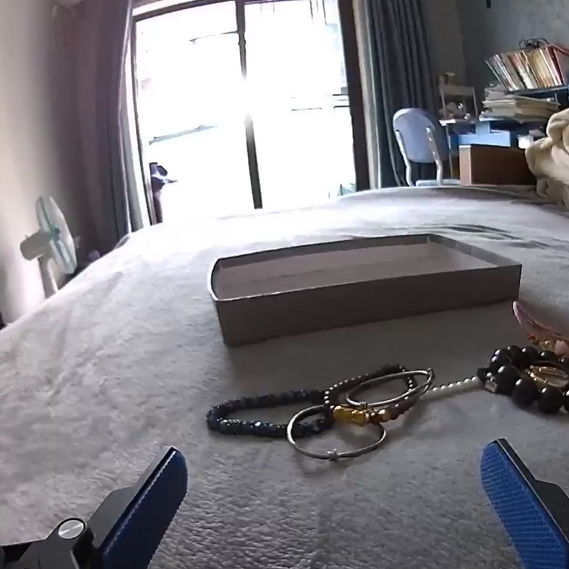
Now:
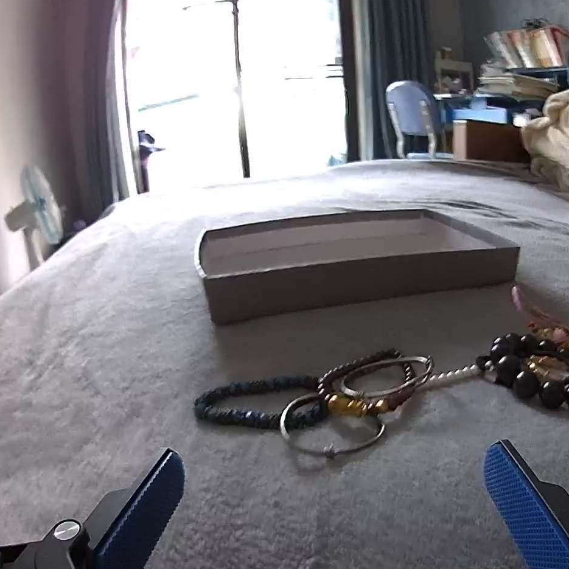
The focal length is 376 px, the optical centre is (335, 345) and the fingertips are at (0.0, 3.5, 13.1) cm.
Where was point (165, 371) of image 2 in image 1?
[180, 388]
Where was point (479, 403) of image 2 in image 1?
[479, 411]
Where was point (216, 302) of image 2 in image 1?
[228, 324]
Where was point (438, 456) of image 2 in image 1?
[437, 458]
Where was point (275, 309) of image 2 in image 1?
[283, 331]
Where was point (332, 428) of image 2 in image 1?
[337, 435]
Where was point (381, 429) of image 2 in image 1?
[383, 435]
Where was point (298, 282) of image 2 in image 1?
[308, 305]
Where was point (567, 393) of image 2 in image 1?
[565, 397]
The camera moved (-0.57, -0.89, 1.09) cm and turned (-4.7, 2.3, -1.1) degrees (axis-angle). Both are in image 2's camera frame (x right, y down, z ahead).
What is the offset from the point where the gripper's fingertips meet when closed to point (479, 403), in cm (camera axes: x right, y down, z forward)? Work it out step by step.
In image 1: (479, 411)
Lens distortion: small
Without the rotation = (479, 411) rotated by (4.7, -2.3, 1.1) degrees = (459, 381)
Disparity in y = 381 - 403 = -22 px
Pixels from centre = 381 - 345 = 36 px
Depth = (focal length * move down - pixels from centre * move ahead) / disparity = (376 * (-0.89) - 36 * 1.09) / (-22) = (-334.64 - 39.24) / (-22) = -373.88 / (-22) = 17.0 cm
Right of the camera ≈ 6.9 cm
Down from the camera ≈ 2.8 cm
From the fingertips = (right, down, depth) - fingertips = (6.9, 2.8, 17.0) - (0.0, 3.5, 13.1) = (6.9, -0.7, 3.9) cm
Between the fingers? no
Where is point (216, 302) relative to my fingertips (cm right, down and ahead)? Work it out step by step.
In image 1: (228, 324)
Lens distortion: too large to triangulate
Estimated depth ≈ 26.0 cm
Right of the camera ≈ -8.6 cm
Down from the camera ≈ -3.1 cm
From the fingertips = (right, down, depth) - fingertips = (-8.6, -3.1, 26.0) - (0.0, 3.5, 13.1) = (-8.6, -6.6, 12.9) cm
Between the fingers? no
